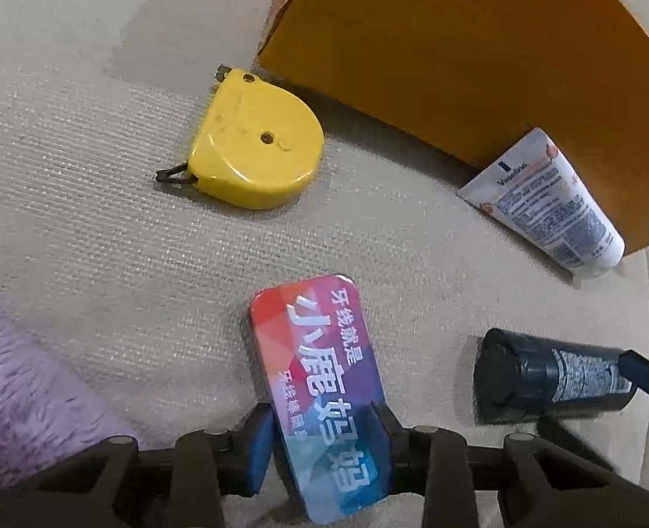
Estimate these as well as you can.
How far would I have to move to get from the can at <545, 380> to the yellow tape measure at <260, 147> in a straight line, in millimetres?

Just about 151 mm.

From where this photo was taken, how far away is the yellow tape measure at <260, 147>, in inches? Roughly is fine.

5 in from the camera.

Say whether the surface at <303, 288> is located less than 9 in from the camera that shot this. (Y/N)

Y

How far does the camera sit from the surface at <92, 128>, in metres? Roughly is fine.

Somewhere near 0.13 m.

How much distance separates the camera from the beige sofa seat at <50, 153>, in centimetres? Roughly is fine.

12 cm.

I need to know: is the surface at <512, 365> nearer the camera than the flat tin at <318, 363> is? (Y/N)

N

